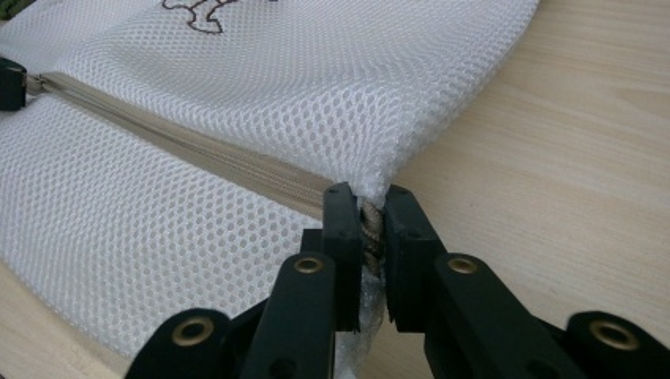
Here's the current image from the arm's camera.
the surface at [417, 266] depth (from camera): 7.4 cm
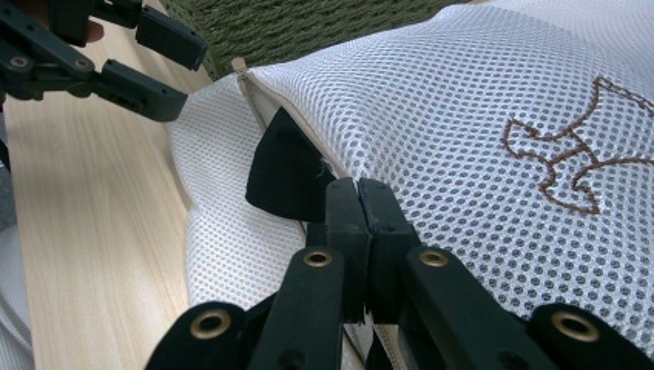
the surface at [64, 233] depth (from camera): 24.1 cm
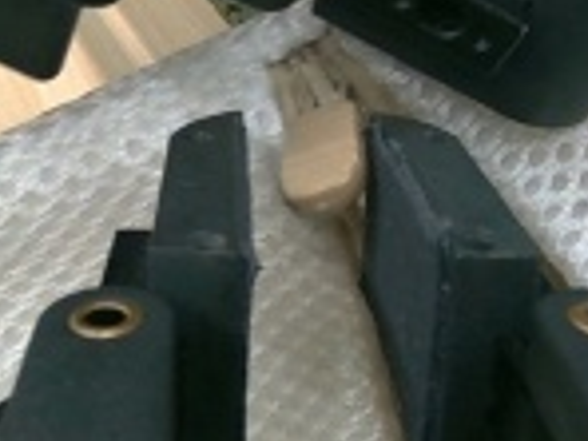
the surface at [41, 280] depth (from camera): 14.6 cm
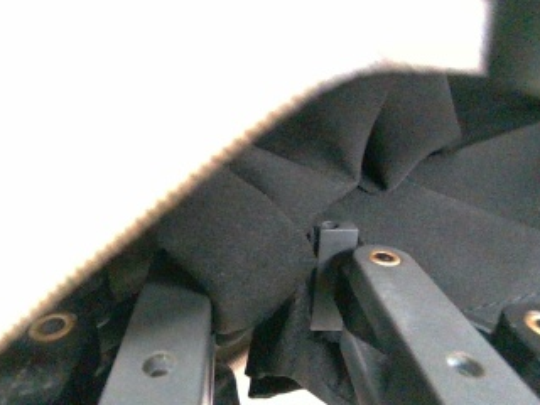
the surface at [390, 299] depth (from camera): 6.3 cm
